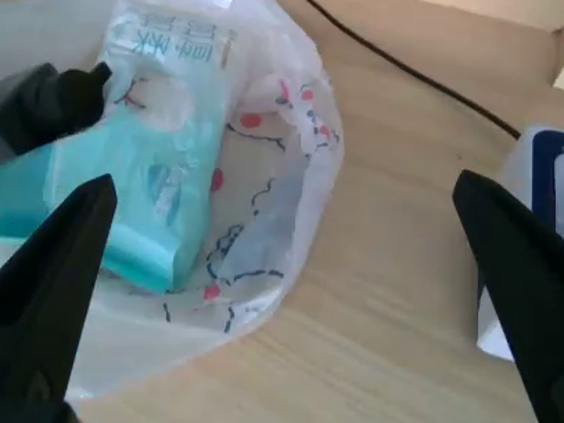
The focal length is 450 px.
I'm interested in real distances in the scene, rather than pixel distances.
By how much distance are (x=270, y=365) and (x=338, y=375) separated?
0.115ft

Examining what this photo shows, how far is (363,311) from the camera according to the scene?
0.259 m

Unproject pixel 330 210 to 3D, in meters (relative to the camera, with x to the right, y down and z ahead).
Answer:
(0.032, 0.000, 0.306)

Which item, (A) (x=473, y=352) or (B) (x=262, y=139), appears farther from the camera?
(B) (x=262, y=139)

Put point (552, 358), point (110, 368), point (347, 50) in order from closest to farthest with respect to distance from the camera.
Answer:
point (552, 358)
point (110, 368)
point (347, 50)

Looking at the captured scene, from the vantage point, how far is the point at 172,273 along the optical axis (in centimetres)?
21.5

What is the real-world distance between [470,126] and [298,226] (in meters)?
0.204

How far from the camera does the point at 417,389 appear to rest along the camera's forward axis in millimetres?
234

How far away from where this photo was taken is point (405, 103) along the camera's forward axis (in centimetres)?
39.2

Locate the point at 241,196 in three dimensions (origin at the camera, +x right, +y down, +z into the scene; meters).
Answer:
(-0.027, -0.010, 0.301)

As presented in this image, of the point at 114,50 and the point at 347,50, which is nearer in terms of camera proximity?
the point at 114,50

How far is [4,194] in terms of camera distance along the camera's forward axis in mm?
206

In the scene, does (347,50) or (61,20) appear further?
(347,50)

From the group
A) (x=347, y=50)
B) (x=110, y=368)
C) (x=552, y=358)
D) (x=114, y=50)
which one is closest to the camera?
(x=552, y=358)

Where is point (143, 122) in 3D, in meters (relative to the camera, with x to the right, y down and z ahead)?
(-0.071, -0.045, 0.230)

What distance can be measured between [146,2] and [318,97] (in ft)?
0.518

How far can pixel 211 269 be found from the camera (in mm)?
255

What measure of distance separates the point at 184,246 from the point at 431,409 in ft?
0.477

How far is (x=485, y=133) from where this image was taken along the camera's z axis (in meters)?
0.374

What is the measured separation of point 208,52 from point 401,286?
0.634ft

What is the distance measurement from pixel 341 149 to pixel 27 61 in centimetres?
22.9

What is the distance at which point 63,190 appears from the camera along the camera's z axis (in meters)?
0.204

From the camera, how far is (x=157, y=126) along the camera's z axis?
0.766ft
